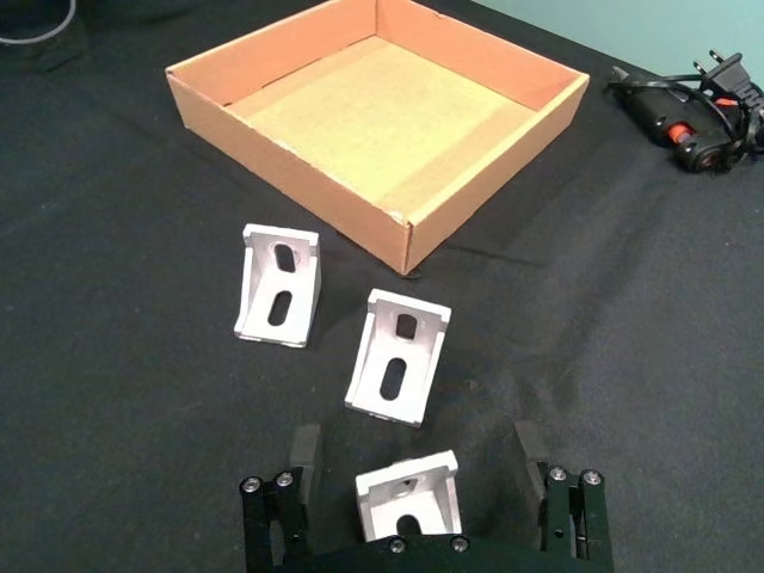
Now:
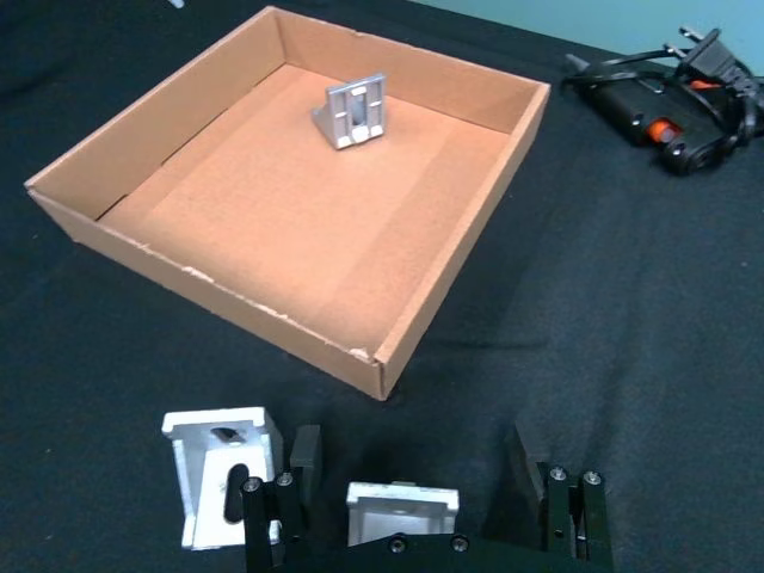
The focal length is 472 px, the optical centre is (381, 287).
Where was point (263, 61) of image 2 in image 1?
[357, 28]
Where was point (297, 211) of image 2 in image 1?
[363, 138]
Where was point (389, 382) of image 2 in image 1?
[413, 256]
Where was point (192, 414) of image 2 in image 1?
[265, 228]
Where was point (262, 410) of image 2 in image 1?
[316, 235]
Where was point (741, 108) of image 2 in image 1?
[748, 119]
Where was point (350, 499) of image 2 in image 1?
[371, 297]
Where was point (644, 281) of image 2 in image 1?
[638, 239]
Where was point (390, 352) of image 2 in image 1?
[421, 219]
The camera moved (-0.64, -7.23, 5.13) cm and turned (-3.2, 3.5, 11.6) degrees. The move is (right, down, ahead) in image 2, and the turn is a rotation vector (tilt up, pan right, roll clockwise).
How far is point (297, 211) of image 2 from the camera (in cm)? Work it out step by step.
In image 1: (363, 138)
Lens distortion: small
Without the rotation = (363, 138) rotated by (3.2, -3.5, -11.6) degrees = (300, 117)
Disparity in y = 117 − 211 = -94 px
Pixels from centre = 117 − 287 = -170 px
Depth = (focal length × move down − pixels from centre × move ahead) / disparity = (472 × (-7.23) − (-170) × 5.13) / (-94) = (-3412.56 − (-872.1)) / (-94) = -2540.46 / (-94) = 27.0 cm
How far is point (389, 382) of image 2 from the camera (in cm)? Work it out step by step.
In image 1: (413, 256)
Lens distortion: small
Without the rotation = (413, 256) rotated by (3.2, -3.5, -11.6) degrees = (375, 227)
Disparity in y = 227 − 382 = -155 px
Pixels from centre = 227 − 287 = -60 px
Depth = (focal length × move down − pixels from centre × move ahead) / disparity = (472 × (-7.23) − (-60) × 5.13) / (-155) = (-3412.56 − (-307.8)) / (-155) = -3104.76 / (-155) = 20.0 cm
